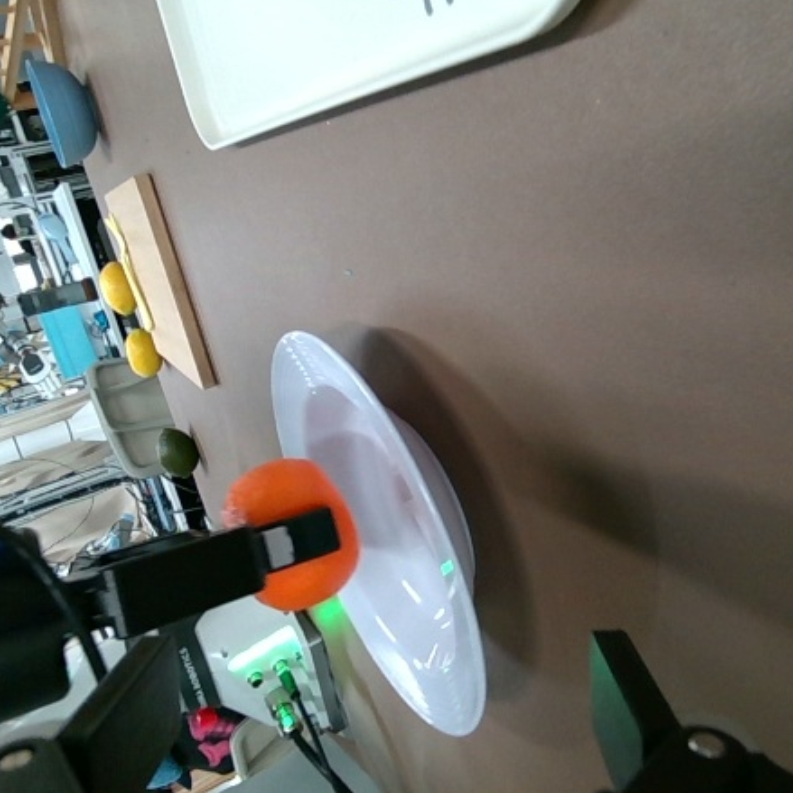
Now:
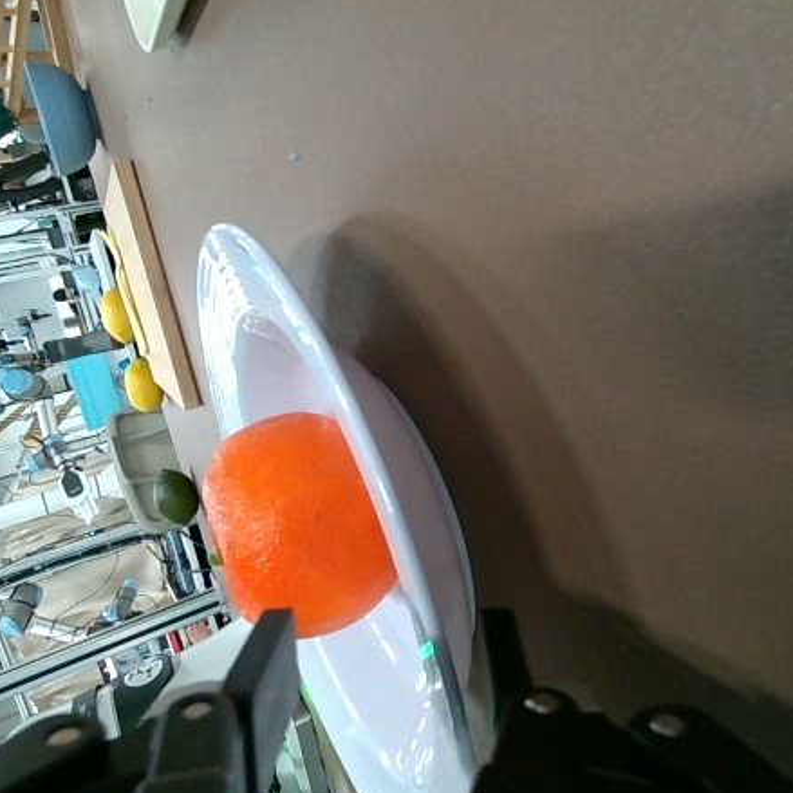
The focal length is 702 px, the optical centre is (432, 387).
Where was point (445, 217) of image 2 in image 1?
[463, 359]
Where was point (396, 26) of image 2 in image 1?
[435, 252]
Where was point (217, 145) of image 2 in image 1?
[268, 224]
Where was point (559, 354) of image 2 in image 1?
[527, 450]
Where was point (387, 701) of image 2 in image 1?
[413, 625]
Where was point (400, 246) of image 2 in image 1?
[431, 360]
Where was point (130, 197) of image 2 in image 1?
[150, 207]
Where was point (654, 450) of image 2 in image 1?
[573, 505]
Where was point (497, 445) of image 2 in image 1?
[491, 483]
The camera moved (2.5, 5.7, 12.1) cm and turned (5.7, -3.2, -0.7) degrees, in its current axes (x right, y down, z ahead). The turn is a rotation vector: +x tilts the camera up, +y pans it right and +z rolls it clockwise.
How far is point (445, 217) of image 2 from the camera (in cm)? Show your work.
Same point in image 1: (463, 359)
Lens distortion: small
Without the rotation = (463, 359) rotated by (-5.7, 3.2, 0.7) degrees = (502, 430)
Disparity in y = 430 - 217 = 213 px
Pixels from centre = 430 - 387 = 43 px
Depth = (focal length * move down - pixels from centre * move ahead) / disparity = (702 * 5.7 - 43 * 12.1) / 213 = (4001.4 - 520.3) / 213 = 3481.1 / 213 = 16.3 cm
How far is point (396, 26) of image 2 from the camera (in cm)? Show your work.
Same point in image 1: (435, 252)
Lens distortion: small
Without the rotation = (435, 252) rotated by (-5.7, 3.2, 0.7) degrees = (475, 323)
Disparity in y = 323 - 26 = 297 px
Pixels from centre = 323 - 387 = -64 px
Depth = (focal length * move down - pixels from centre * move ahead) / disparity = (702 * 5.7 - (-64) * 12.1) / 297 = (4001.4 - (-774.4)) / 297 = 4775.8 / 297 = 16.1 cm
